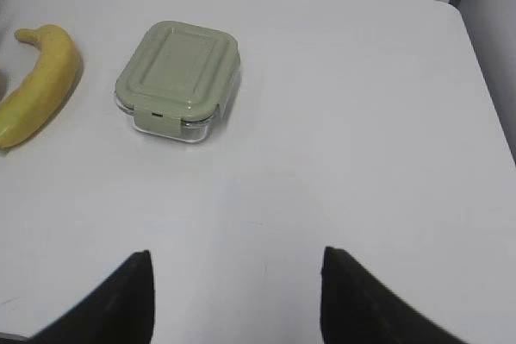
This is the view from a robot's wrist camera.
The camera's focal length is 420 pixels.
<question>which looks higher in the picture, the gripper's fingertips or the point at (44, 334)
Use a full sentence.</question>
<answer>The gripper's fingertips are higher in the picture.</answer>
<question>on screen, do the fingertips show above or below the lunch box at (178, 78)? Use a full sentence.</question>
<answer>The fingertips appear below the lunch box at (178, 78) in the camera image.</answer>
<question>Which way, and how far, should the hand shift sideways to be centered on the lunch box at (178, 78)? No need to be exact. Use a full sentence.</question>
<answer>The lateral move that lines the hand up with the lunch box is 53 millimetres left.</answer>
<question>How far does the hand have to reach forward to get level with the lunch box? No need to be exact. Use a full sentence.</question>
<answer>Looking down the gripper's axis, the fingertips are behind the lunch box by 333 millimetres.</answer>
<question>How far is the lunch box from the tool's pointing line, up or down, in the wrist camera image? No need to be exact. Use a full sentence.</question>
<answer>Relative to where the jaws point in the wrist view, the lunch box is 1 millimetre up.</answer>
